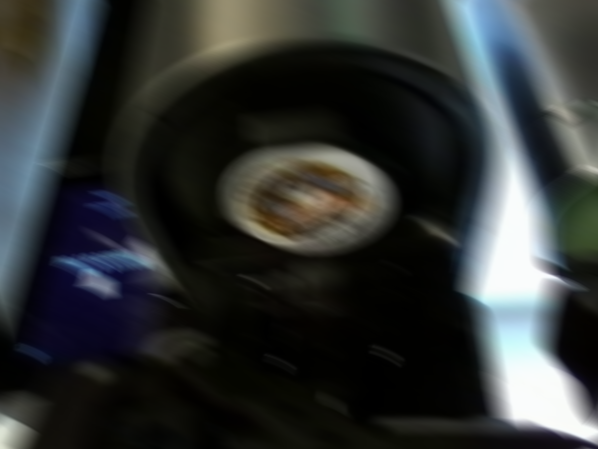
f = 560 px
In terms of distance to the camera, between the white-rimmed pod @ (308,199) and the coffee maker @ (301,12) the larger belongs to the white-rimmed pod.
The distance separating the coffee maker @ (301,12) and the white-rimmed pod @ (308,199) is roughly 6.2 centimetres.
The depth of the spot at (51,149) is 40.5 centimetres.
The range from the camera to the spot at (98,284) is 24.6 centimetres.
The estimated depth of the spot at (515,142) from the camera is 36.4 centimetres.
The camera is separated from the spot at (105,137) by 29.9 centimetres.
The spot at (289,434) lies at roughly 8.4 centimetres from the camera.
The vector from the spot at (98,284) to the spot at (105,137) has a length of 9.2 centimetres.
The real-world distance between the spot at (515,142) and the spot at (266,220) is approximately 23.8 centimetres.
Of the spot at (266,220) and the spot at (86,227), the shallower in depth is the spot at (266,220).
